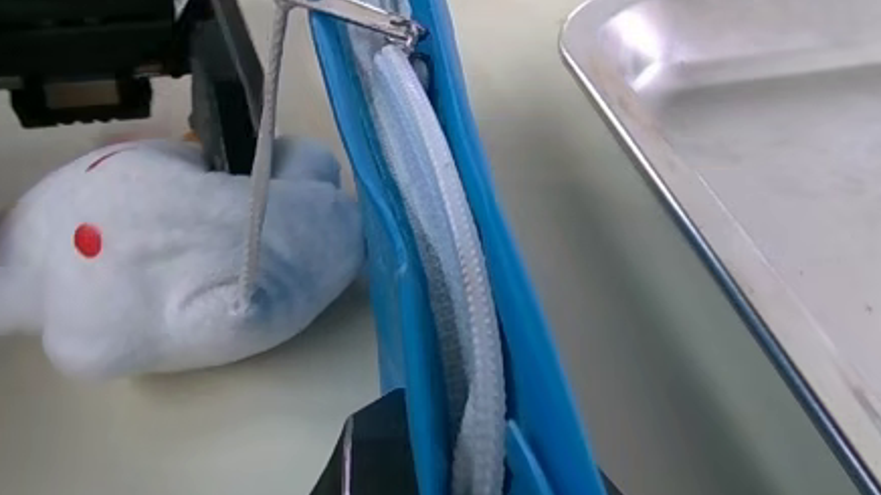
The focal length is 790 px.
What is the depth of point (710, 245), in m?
0.171
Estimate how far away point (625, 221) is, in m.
0.204
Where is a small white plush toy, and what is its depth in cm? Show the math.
Pixel: (116, 257)
Endpoints: (150, 142), (171, 370)
Span in pixels = √((171 - 150)² + (370 - 142)²) = 229 px
Actual span ≈ 4.9 cm
Depth = focal length × actual span / span in pixels = 790 × 4.9 / 229 = 16.9 cm
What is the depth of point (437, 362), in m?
0.078
